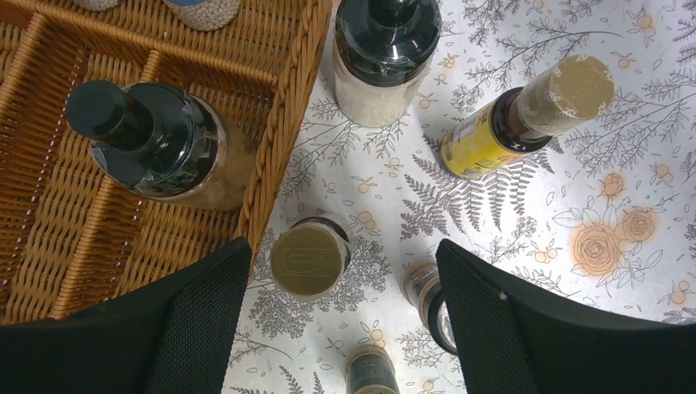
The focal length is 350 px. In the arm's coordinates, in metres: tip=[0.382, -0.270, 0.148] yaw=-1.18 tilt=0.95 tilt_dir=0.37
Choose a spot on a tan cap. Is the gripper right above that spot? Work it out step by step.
Tan cap: at (566, 96)
Where the gripper would land: (344, 245)
Gap right in the picture ~ 0.090 m
Gap up in the picture ~ 0.061 m
Picture right, in the arm's axes = (cos(yaw), sin(yaw)) = (cos(-1.18), sin(-1.18)) = (0.381, -0.925)
Picture up, in the arm's axes = (-sin(yaw), cos(yaw)) = (0.925, 0.381)
Move = gap right * picture right + gap up * picture up = 0.090 * (0.381, -0.925) + 0.061 * (0.925, 0.381) = (0.091, -0.060) m
Target = tip + move = (0.382, -0.270) + (0.091, -0.060) = (0.473, -0.330) m
Length of the move = sqrt(0.091**2 + (-0.060)**2) = 0.109 m
Lined up (within 0.02 m)? 0.109 >= 0.02, so no
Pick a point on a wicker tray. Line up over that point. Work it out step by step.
Wicker tray: at (93, 240)
Where the gripper would land: (344, 245)
Gap right in the picture ~ -0.165 m
Gap up in the picture ~ -0.002 m
Picture right, in the arm's axes = (cos(yaw), sin(yaw)) = (cos(-1.18), sin(-1.18)) = (0.381, -0.925)
Picture up, in the arm's axes = (-sin(yaw), cos(yaw)) = (0.925, 0.381)
Move = gap right * picture right + gap up * picture up = -0.165 * (0.381, -0.925) + (-0.002) * (0.925, 0.381) = (-0.065, 0.152) m
Target = tip + move = (0.382, -0.270) + (-0.065, 0.152) = (0.317, -0.118) m
Length of the move = sqrt((-0.065)**2 + 0.152**2) = 0.165 m
Lined up before moving (within 0.02 m)? 0.165 >= 0.02, so no
